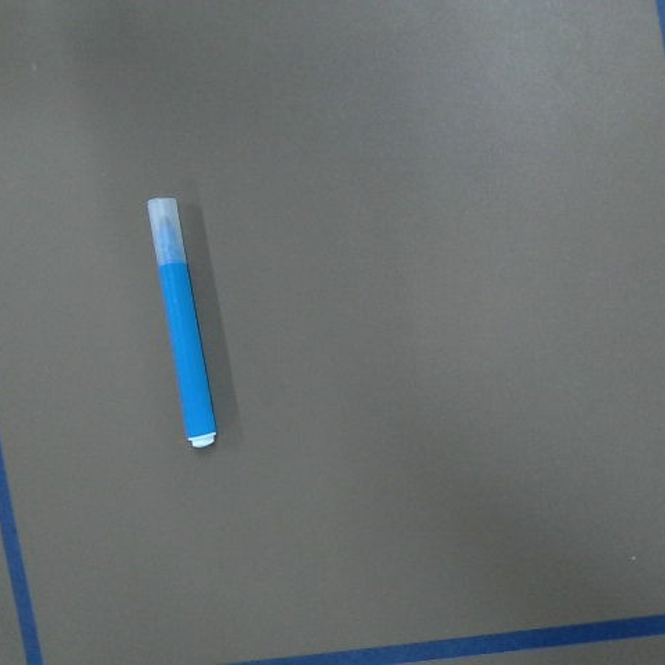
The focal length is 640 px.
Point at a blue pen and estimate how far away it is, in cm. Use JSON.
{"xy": [197, 409], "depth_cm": 33.7}
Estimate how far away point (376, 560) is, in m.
0.336
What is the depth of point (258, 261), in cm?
34.3
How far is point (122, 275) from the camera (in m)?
0.354
